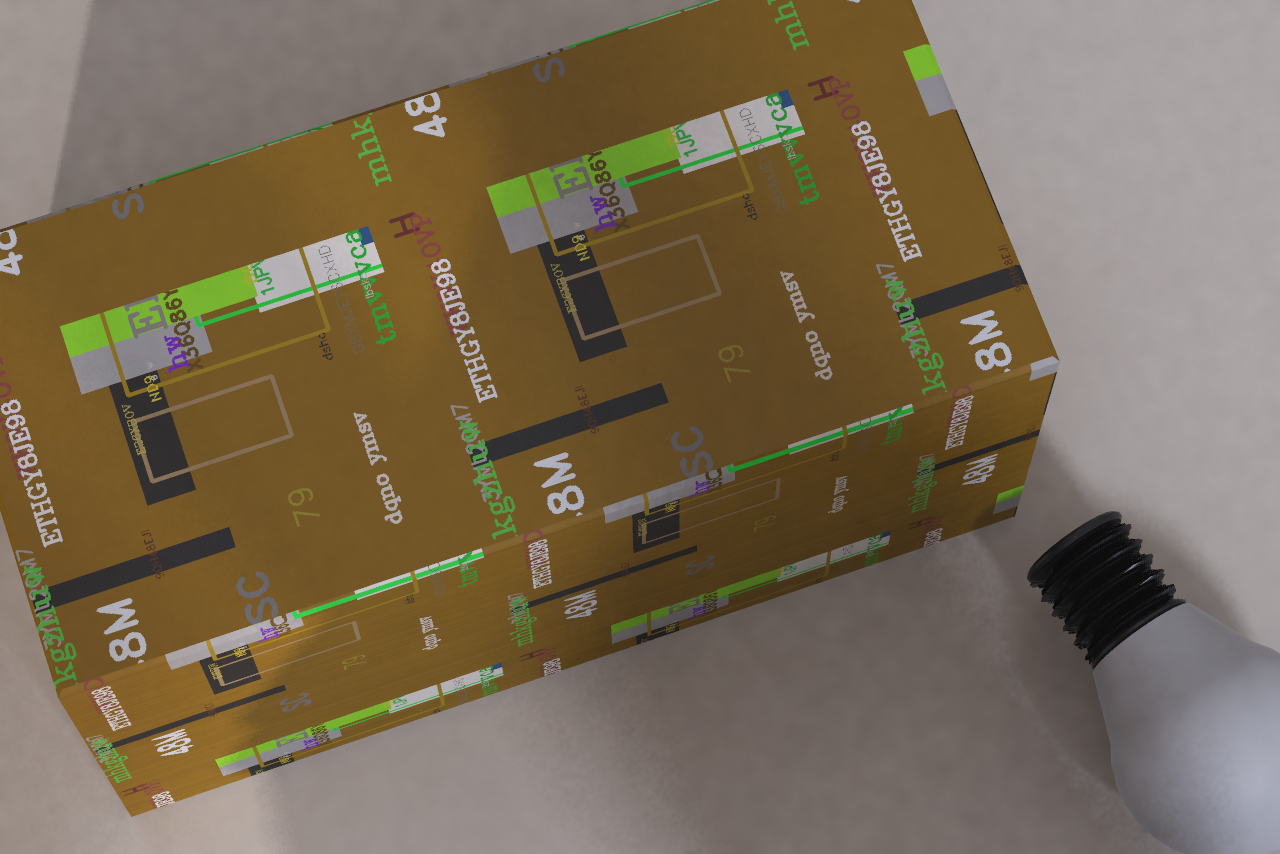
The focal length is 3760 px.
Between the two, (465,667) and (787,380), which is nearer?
(787,380)

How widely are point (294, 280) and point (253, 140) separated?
3.42 inches

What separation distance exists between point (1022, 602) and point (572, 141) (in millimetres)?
105

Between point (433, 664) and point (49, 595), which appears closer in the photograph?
point (49, 595)

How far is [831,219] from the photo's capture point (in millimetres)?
497

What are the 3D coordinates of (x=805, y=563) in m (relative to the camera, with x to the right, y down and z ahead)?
(0.024, 0.020, 0.540)

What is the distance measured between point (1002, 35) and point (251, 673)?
16.6 centimetres

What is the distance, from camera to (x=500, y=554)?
1.592ft

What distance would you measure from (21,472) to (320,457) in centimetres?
3.9

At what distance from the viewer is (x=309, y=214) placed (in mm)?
498

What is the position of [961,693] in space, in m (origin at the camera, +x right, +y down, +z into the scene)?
(0.047, 0.039, 0.548)

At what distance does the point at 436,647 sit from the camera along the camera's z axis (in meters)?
0.515

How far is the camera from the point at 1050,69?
58.0cm

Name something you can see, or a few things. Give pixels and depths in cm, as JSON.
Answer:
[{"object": "bulb", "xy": [1171, 695], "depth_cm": 51.9}]

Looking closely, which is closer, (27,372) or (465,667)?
(27,372)

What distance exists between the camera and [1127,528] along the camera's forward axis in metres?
0.538

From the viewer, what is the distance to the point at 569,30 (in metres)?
0.582

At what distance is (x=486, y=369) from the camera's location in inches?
19.31
